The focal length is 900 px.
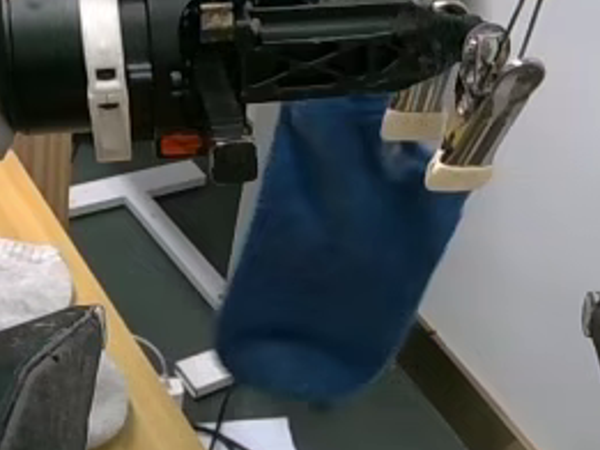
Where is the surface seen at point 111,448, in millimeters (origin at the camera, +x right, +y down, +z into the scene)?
(-79, 94, 378)

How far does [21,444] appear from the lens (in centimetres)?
7.5

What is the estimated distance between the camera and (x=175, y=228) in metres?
1.512

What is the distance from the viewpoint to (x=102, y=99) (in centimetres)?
23.6

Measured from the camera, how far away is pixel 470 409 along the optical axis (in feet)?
3.992

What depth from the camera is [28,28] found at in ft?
0.757

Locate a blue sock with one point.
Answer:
[336,251]

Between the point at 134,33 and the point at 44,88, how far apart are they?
0.091 feet

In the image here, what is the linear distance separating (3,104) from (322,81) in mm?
86

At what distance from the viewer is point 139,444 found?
0.382m

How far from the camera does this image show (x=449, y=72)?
0.896ft

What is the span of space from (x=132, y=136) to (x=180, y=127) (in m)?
0.014

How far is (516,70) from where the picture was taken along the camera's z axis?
0.267 meters

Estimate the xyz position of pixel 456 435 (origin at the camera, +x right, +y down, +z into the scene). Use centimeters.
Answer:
(21.6, 29.0, 125.4)
